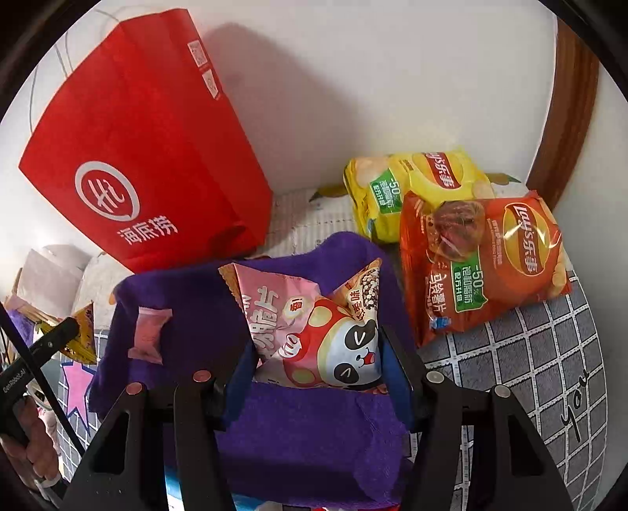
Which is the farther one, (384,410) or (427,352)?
(427,352)

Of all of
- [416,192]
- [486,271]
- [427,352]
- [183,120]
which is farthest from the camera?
[416,192]

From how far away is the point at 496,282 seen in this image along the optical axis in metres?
0.155

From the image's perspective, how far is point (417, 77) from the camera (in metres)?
0.194

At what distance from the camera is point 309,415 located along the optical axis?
17.0 centimetres

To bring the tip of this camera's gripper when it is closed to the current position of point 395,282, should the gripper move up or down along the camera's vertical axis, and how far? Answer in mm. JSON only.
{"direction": "up", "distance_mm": 25}

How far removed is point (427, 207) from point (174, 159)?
20.6cm

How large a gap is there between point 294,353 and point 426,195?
0.188 meters

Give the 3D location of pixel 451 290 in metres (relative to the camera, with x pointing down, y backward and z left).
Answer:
(0.017, -0.164, -0.100)

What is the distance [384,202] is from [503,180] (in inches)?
9.27

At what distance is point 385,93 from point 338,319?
25.9 centimetres

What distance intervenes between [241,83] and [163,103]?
12.9 cm

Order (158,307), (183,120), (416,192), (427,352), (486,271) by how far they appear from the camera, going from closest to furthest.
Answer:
(183,120) < (486,271) < (427,352) < (416,192) < (158,307)

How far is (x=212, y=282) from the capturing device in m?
0.235

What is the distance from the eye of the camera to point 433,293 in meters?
0.165

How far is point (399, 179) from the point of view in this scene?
0.213 metres

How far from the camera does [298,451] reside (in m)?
0.156

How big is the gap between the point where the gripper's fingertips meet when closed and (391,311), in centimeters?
6.5

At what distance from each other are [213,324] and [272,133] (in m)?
0.226

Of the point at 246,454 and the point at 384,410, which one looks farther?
the point at 246,454

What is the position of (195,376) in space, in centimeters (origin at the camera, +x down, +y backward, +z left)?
(3.9, -7.3, 4.5)

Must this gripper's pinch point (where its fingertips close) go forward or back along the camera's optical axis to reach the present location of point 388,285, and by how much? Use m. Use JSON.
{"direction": "forward", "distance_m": 0.050}

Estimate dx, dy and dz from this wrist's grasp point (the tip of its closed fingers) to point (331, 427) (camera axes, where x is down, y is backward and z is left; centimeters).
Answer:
(9.0, -3.2, -0.9)

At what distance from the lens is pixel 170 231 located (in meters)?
0.210

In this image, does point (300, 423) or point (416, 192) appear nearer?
point (300, 423)

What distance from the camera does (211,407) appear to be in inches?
2.51

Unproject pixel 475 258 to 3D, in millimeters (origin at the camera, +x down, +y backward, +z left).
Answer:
(-7, -158, -120)
